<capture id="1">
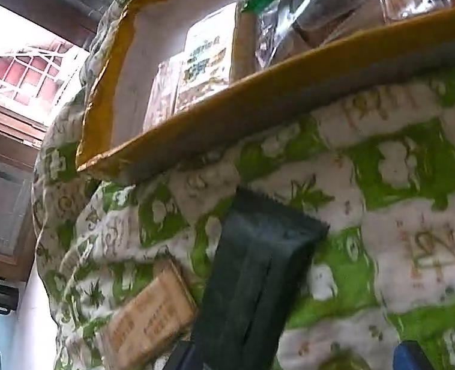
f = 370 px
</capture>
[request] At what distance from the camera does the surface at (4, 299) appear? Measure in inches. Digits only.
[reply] 81.3
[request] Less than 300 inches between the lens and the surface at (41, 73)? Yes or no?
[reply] Yes
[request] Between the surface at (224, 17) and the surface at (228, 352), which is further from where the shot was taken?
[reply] surface at (224, 17)
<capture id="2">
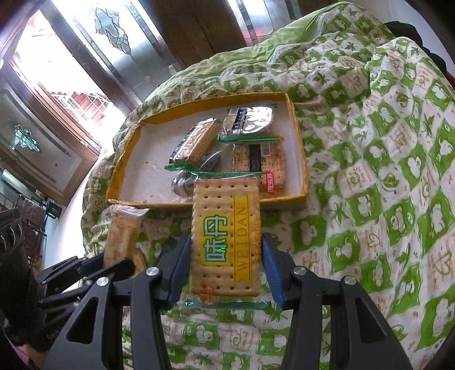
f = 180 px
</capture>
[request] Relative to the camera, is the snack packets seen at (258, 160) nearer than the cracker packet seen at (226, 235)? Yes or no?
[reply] No
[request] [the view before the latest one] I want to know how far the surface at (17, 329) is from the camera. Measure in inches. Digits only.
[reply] 77.4
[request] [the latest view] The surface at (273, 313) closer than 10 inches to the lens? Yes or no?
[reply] Yes
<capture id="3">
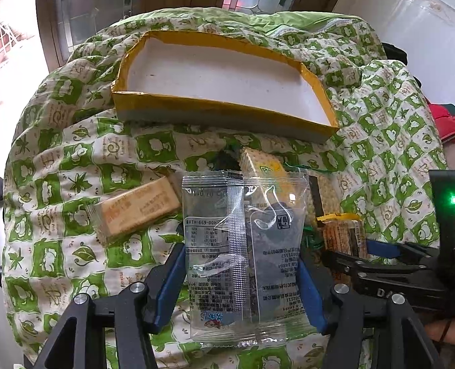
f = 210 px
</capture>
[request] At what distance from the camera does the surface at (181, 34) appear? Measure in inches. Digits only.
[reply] 10.6
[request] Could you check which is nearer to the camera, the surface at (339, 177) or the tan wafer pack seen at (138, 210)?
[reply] tan wafer pack seen at (138, 210)
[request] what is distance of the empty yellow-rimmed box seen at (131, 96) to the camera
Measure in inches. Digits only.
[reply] 6.9
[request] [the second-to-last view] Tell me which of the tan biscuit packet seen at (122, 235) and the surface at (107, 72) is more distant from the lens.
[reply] surface at (107, 72)
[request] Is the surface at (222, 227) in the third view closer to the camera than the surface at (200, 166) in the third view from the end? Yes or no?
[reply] Yes
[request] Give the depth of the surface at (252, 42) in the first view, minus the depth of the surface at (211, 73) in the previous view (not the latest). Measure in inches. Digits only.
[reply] -6.8
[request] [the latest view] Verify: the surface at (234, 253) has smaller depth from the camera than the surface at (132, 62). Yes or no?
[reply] Yes
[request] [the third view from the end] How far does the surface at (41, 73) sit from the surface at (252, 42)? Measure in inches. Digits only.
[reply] 162.0
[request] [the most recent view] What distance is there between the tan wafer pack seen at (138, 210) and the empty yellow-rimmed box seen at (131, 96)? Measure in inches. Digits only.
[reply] 4.4
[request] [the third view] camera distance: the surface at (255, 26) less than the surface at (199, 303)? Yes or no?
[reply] No
